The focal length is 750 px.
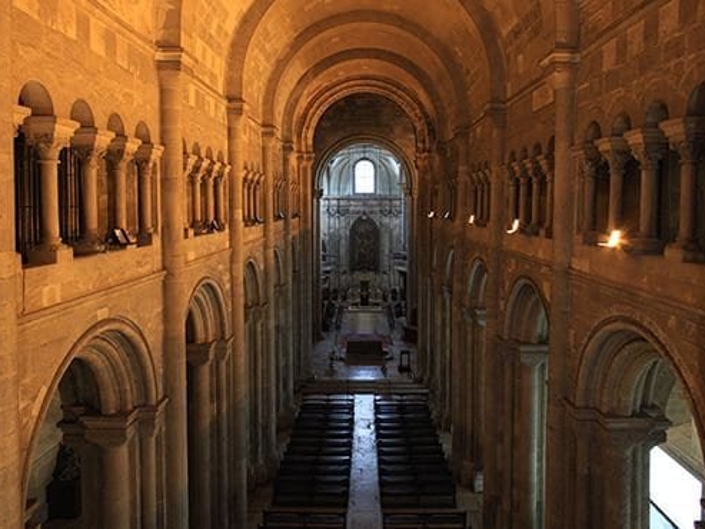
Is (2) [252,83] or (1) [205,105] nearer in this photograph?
(1) [205,105]

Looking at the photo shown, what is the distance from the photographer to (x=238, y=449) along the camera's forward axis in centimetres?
1832

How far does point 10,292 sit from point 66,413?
518cm

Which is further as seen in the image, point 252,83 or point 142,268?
point 252,83

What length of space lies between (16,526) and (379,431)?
20579 millimetres

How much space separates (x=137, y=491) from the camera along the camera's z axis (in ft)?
39.4

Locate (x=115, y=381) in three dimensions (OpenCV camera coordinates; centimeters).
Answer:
(-352, 173, 1125)

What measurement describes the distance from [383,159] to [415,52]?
35775 mm

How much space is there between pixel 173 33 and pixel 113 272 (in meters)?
4.38

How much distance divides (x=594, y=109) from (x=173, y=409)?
326 inches

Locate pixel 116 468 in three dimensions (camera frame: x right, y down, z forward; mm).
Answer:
(-3523, 3044, 11325)

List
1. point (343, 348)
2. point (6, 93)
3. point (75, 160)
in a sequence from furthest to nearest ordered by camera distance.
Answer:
point (343, 348)
point (75, 160)
point (6, 93)

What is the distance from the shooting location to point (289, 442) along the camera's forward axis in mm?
25643

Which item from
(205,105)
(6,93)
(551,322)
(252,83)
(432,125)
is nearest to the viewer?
(6,93)

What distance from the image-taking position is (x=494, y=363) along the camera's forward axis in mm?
17050

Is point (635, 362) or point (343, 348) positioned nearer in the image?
point (635, 362)

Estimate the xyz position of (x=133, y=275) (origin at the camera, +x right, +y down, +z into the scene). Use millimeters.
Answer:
(-3238, 159, 11219)

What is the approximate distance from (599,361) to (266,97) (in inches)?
608

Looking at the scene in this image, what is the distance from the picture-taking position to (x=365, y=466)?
24840 mm

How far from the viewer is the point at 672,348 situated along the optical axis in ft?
26.5

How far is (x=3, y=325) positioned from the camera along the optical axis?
22.4 feet

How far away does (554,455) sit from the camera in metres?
12.0

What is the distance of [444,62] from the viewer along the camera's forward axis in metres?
21.8
